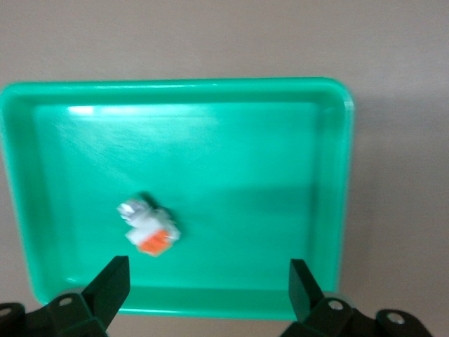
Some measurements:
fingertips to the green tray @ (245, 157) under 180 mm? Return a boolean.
true
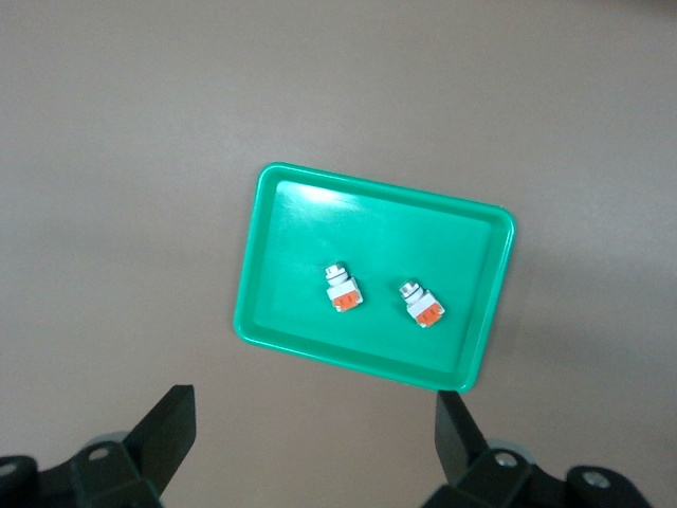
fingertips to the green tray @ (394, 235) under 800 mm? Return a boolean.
true
